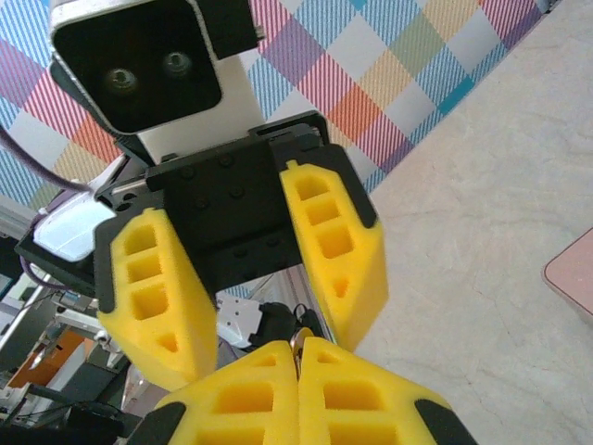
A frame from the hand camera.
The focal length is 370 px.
* **farther object (point (157,182) | point (398,228)):** point (398,228)
* **point (575,390) depth from viewpoint:** 34.0 cm
* **measured depth of point (249,109):** 15.9 cm
* **point (182,57) z distance from camera:** 11.6 cm
* **viewer distance to point (395,130):** 78.6 cm
* **distance from camera to point (209,314):** 14.0 cm
